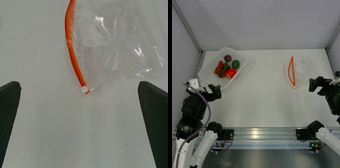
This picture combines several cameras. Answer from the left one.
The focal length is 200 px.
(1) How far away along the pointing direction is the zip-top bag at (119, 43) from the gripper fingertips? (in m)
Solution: 0.317m
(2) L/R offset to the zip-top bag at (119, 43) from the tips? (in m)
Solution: 0.107m to the right
